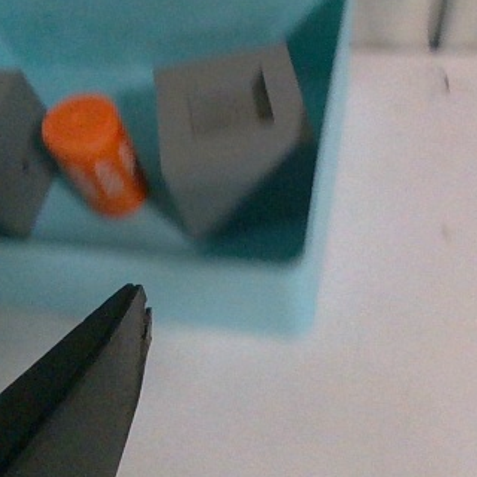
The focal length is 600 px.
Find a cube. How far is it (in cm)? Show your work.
Position in the image: (234, 134)
Endpoints: (160, 158), (309, 124)
Span in the image = √((309 − 160)² + (158 − 124)²) = 153 px
Actual span ≈ 9.3 cm
Distance from the camera = focal length × actual span / span in the image = 600 × 9.3 / 153 = 36.5 cm
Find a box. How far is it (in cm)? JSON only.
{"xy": [0, 14], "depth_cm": 47.2}
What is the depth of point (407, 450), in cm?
32.4
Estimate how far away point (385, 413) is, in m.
0.337
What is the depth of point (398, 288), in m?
0.387
